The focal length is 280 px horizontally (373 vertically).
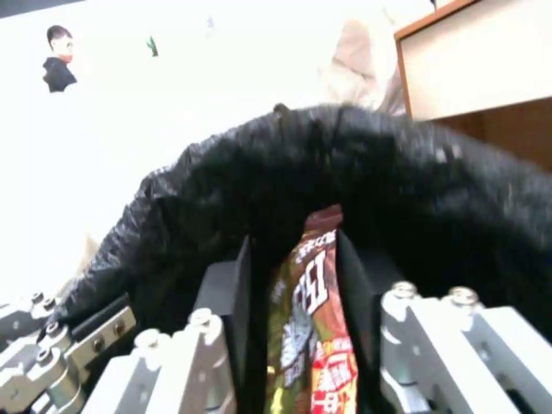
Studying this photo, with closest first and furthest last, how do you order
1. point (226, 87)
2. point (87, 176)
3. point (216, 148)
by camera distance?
point (216, 148)
point (87, 176)
point (226, 87)

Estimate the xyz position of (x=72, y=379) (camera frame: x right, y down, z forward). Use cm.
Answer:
(-9.5, 6.2, 13.0)

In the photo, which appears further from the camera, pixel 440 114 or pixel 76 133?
pixel 440 114

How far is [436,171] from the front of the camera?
101 mm

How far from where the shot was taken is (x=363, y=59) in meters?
0.568

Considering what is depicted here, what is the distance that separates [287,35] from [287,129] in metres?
0.471

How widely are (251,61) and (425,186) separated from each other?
1.564 feet

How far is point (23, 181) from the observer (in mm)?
369

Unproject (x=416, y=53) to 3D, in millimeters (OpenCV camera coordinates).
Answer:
(302, -240, 597)

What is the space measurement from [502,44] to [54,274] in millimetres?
743

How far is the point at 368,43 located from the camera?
1.762 ft

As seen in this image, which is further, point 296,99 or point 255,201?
point 296,99

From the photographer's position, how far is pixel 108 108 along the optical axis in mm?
431

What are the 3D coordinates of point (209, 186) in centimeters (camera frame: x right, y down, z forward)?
(-3.2, -0.6, 13.6)

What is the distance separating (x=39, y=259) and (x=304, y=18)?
500 millimetres

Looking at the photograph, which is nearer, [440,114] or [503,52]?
[503,52]

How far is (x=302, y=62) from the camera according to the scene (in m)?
0.555

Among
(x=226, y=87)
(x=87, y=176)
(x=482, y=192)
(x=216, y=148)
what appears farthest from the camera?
(x=226, y=87)

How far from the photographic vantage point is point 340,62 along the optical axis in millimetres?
575

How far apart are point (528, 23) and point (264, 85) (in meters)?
0.425

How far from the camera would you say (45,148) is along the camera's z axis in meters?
0.386

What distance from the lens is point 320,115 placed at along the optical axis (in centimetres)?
11.3

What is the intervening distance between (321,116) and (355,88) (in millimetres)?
536
